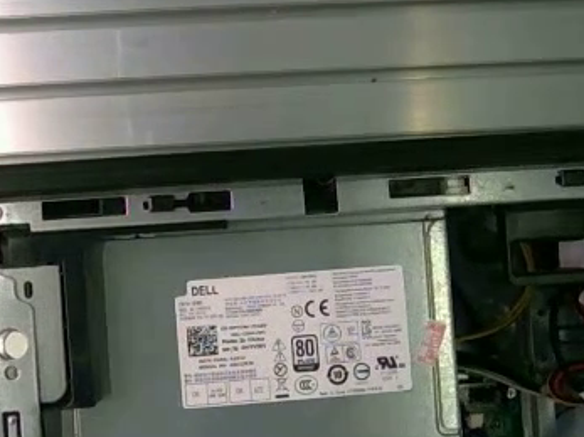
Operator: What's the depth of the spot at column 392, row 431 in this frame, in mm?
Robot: 226 millimetres
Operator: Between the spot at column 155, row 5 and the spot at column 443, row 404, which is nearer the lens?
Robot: the spot at column 443, row 404
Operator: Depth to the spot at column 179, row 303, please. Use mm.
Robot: 217 millimetres
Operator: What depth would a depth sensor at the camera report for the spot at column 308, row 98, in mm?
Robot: 393 millimetres
